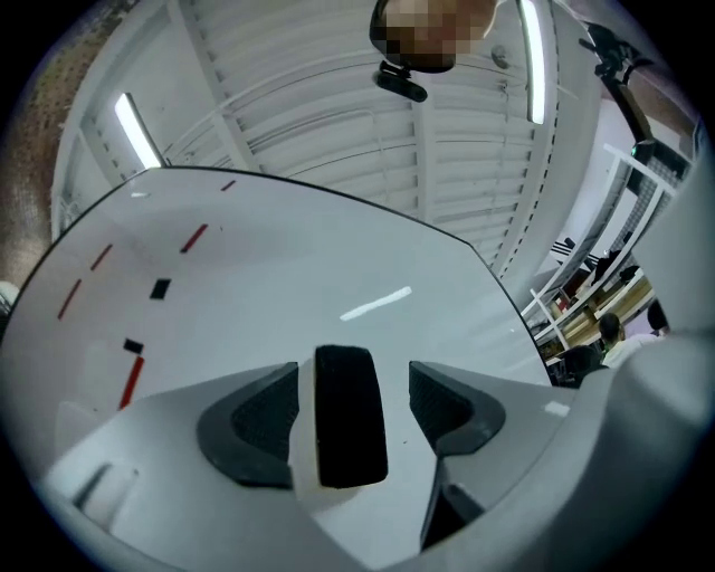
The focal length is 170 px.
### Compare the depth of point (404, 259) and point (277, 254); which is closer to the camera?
Between point (404, 259) and point (277, 254), the one more in the foreground is point (277, 254).

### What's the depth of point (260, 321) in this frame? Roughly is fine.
The z-distance from the camera to point (260, 321) is 16 centimetres.

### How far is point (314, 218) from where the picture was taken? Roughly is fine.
The camera is separated from point (314, 218) by 32 centimetres.

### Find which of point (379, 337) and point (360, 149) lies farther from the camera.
Of the two, point (379, 337) and point (360, 149), the farther is point (360, 149).

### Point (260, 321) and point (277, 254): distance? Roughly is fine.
The distance of point (260, 321) from point (277, 254) is about 11 centimetres.

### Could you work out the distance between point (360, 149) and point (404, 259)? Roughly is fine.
A straight line from point (360, 149) to point (404, 259) would be 149 centimetres long.

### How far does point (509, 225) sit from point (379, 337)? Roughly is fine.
A straight line from point (379, 337) to point (509, 225) would be 314 centimetres long.

